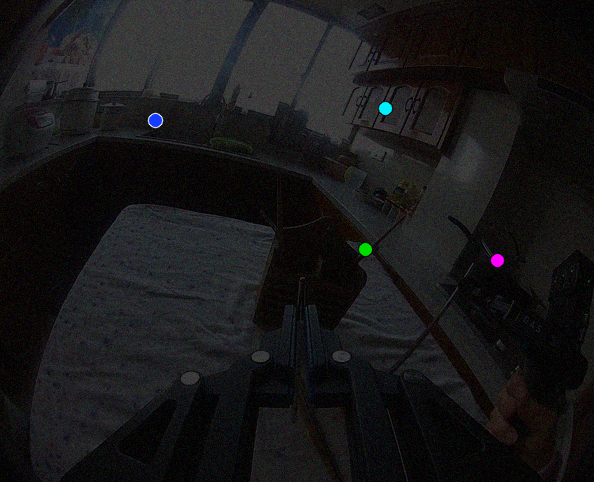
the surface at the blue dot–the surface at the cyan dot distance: 71.0 inches
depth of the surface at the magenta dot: 21.2 inches
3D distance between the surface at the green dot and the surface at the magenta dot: 22.0 inches
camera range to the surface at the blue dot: 57.6 inches
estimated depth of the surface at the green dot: 15.8 inches
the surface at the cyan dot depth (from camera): 53.4 inches
